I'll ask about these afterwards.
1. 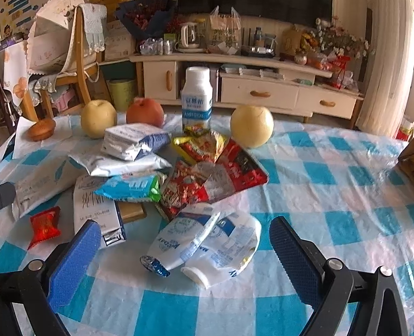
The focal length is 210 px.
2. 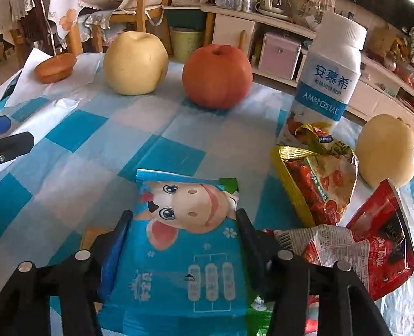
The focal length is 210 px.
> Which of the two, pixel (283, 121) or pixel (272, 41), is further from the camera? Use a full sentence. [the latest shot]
Out of pixel (283, 121) and pixel (272, 41), the one further from the camera is pixel (272, 41).
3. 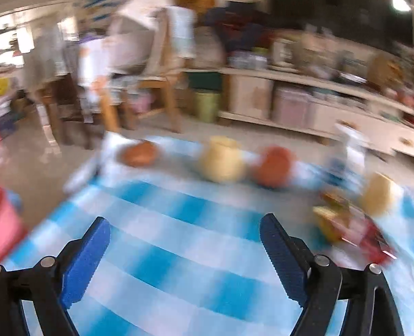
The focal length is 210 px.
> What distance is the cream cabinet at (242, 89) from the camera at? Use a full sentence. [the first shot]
The range from the camera to the cream cabinet at (242, 89) is 1352 millimeters.
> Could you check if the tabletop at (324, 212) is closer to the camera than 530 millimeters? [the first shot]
Yes
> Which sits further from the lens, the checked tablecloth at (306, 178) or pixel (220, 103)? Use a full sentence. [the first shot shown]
From the camera's viewpoint, the farther of pixel (220, 103) and the checked tablecloth at (306, 178) is pixel (220, 103).
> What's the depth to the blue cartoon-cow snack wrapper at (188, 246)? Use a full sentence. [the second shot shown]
By my estimate, the blue cartoon-cow snack wrapper at (188, 246) is 93 millimeters from the camera.
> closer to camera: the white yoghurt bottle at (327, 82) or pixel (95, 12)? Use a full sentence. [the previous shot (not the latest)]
The nearer to the camera, of the white yoghurt bottle at (327, 82) and pixel (95, 12), is the white yoghurt bottle at (327, 82).
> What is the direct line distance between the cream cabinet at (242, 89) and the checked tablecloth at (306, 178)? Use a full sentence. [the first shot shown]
From the cream cabinet at (242, 89) to the checked tablecloth at (306, 178) it is 1173 millimeters.
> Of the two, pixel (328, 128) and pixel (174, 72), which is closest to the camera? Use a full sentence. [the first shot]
Comparing how far pixel (328, 128) and pixel (174, 72) are from the camera, the nearer is pixel (328, 128).
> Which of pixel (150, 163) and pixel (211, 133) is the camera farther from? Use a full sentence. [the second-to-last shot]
Between pixel (150, 163) and pixel (211, 133), the more distant from the lens is pixel (211, 133).
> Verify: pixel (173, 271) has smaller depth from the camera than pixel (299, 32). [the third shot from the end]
Yes
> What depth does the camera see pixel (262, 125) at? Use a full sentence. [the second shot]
The camera is separated from pixel (262, 125) by 217 millimeters.
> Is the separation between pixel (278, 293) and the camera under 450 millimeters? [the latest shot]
Yes
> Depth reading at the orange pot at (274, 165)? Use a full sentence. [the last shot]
The distance from the camera to the orange pot at (274, 165) is 333 millimeters.
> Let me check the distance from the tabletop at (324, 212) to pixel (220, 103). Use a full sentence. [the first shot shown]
The Euclidean distance from the tabletop at (324, 212) to pixel (220, 103) measures 1267 millimeters.
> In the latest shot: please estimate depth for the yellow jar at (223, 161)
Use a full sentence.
In camera coordinates, the yellow jar at (223, 161) has a depth of 342 millimeters.
